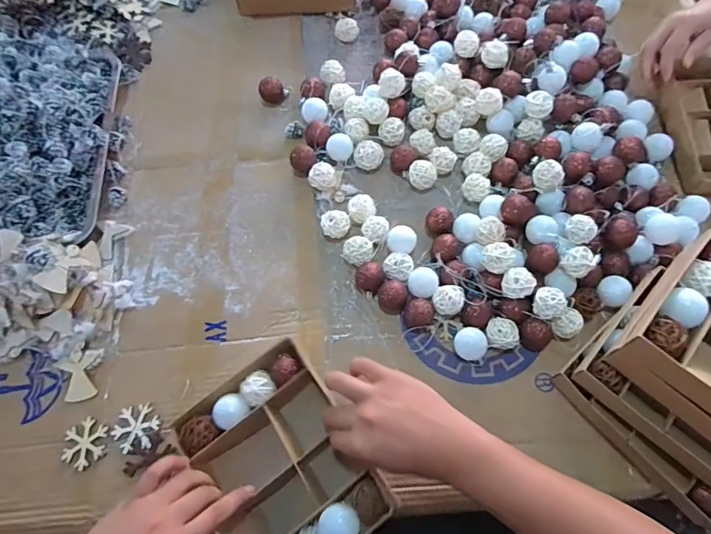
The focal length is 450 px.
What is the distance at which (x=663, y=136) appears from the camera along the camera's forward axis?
0.641m

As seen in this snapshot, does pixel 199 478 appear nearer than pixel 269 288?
Yes

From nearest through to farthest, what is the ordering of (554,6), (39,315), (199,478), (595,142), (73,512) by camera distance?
(199,478) → (73,512) → (39,315) → (595,142) → (554,6)

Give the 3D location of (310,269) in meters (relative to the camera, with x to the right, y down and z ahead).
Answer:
(-0.060, 0.004, 0.617)

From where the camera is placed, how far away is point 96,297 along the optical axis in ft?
1.900

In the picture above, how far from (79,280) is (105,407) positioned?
0.164 meters

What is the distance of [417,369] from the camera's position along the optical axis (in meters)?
0.563

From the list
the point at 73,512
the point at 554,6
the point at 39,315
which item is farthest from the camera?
the point at 554,6

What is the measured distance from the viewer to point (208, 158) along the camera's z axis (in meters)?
0.680

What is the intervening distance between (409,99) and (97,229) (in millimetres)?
492

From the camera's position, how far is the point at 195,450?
0.487 m

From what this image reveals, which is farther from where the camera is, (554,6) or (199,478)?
(554,6)

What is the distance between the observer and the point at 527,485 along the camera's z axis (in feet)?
1.210

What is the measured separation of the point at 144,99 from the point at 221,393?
0.497m

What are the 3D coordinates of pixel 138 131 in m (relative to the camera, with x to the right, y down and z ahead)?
(-0.333, -0.208, 0.703)

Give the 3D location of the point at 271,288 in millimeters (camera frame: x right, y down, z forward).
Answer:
(-110, 28, 602)

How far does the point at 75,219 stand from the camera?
0.636 meters

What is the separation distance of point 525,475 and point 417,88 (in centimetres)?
54.2

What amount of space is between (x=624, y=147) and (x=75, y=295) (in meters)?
0.750

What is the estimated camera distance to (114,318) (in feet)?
1.911

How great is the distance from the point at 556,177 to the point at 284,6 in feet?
1.751

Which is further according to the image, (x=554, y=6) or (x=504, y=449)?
(x=554, y=6)

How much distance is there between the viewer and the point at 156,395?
54.5cm
